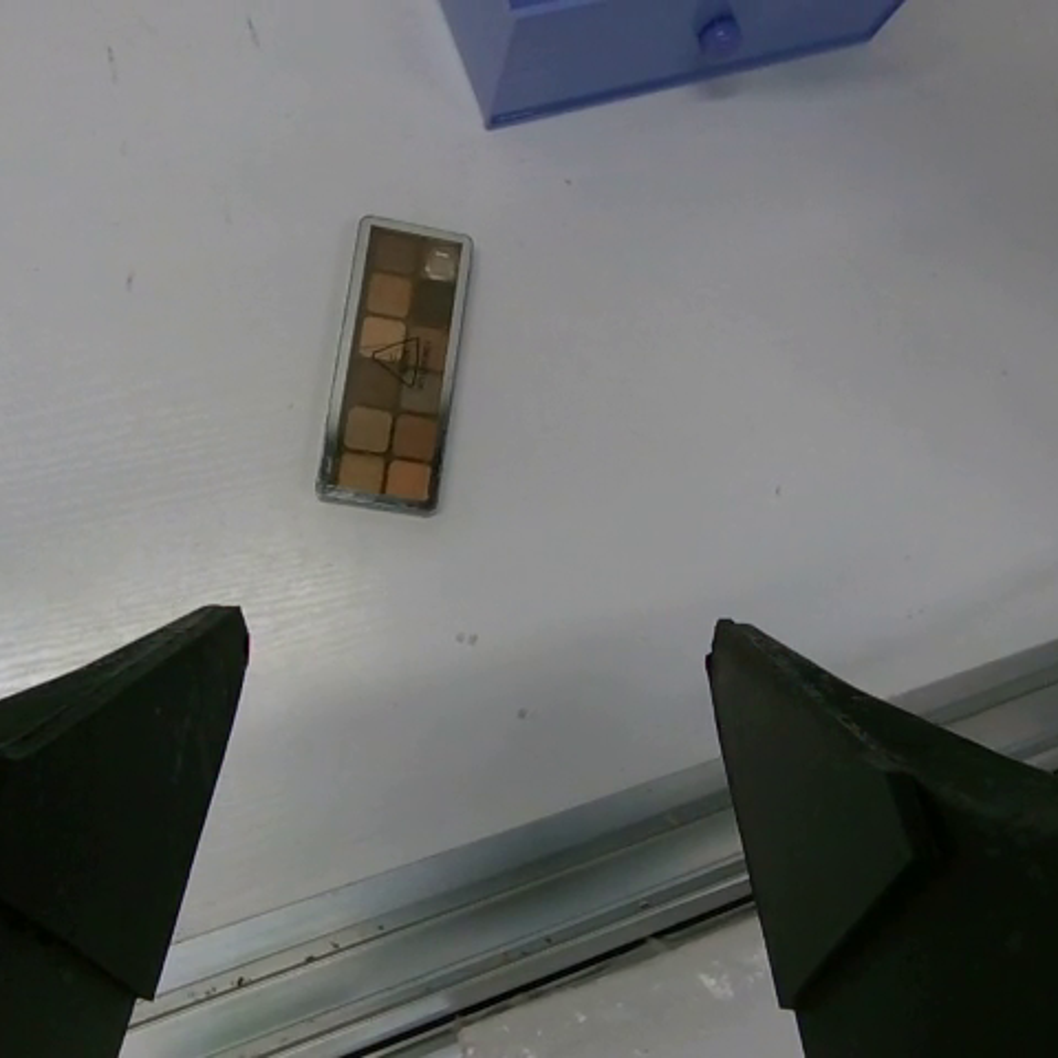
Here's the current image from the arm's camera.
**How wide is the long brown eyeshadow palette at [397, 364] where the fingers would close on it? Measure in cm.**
5 centimeters.

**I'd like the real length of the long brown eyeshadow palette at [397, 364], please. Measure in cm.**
13 centimeters.

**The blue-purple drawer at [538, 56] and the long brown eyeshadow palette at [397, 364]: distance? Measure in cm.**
15 centimeters.

